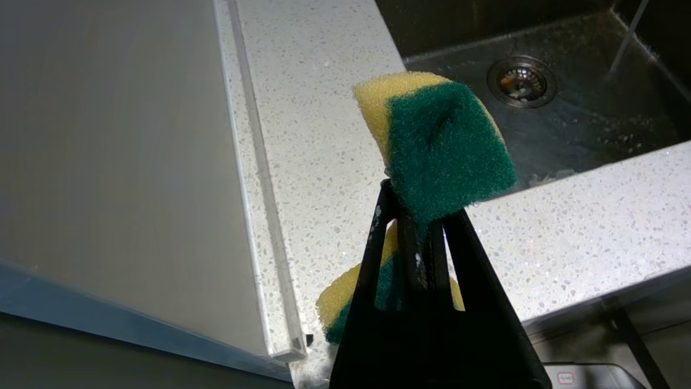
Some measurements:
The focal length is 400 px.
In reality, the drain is 0.115 m wide.
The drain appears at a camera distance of 0.681 m.
